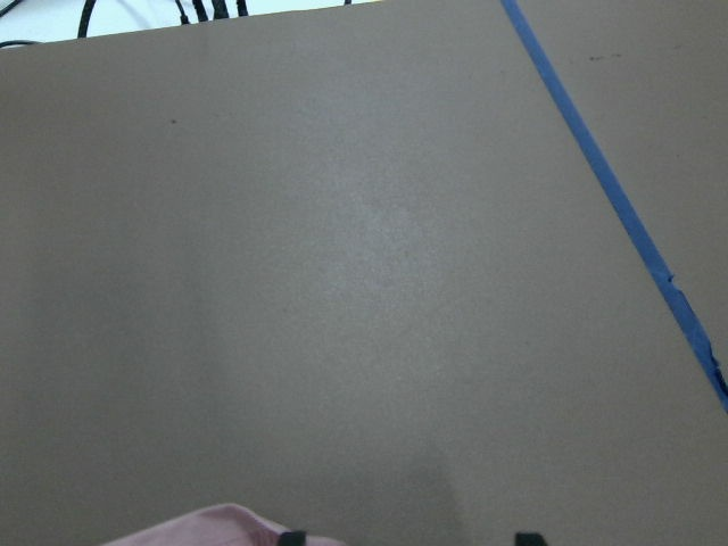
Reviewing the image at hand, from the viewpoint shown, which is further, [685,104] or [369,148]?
[685,104]

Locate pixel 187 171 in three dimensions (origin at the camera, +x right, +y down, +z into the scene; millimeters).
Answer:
(-89, -50, 262)

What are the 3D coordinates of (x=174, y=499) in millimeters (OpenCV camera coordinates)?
(-69, 83, 191)

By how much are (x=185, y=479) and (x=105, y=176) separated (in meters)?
0.152

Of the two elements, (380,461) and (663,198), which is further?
(663,198)

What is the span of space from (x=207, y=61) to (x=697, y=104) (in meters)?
0.281

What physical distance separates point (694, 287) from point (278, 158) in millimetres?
208

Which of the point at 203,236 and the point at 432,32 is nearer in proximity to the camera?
the point at 203,236

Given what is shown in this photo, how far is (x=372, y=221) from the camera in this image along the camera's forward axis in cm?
25.2

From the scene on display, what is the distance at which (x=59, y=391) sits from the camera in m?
0.208

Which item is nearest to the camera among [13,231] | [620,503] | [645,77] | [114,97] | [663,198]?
[620,503]

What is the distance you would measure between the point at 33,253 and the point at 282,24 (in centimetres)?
19.1

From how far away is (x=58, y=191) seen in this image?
25.4 cm

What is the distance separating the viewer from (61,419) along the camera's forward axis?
203mm

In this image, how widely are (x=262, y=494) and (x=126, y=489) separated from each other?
5.0cm

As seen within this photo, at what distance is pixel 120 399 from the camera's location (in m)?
0.207

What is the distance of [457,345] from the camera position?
0.223 m

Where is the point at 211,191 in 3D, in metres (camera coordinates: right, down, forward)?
(-0.075, -0.039, 0.257)

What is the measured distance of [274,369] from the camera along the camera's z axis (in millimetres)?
215

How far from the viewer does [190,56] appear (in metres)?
0.302

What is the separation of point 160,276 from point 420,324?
116 mm

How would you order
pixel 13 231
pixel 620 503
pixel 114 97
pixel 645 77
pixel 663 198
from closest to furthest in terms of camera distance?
pixel 620 503
pixel 13 231
pixel 663 198
pixel 114 97
pixel 645 77

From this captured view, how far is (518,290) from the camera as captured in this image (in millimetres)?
237
